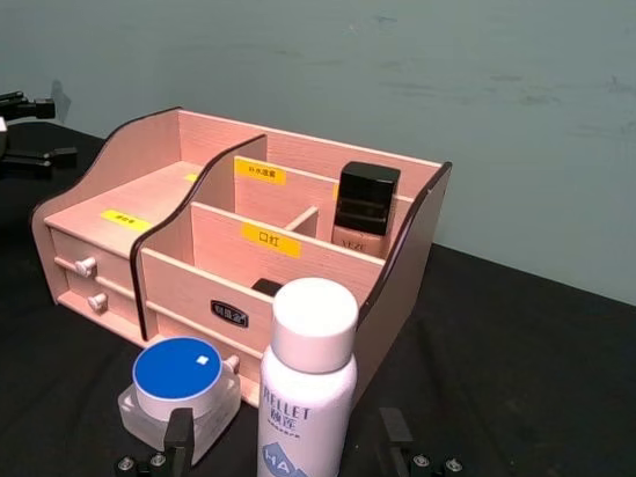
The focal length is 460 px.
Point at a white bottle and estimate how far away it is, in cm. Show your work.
Location: (307, 373)
Endpoints: (261, 394), (351, 399)
Size in pixels = √((351 - 261)² + (399 - 394)²) = 90 px
Physical size ≈ 3.9 cm
Depth = focal length × physical size / size in pixels = 460 × 3.9 / 90 = 19.9 cm
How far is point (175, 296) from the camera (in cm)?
32.6
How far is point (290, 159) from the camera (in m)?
0.42
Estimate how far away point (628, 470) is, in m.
0.29
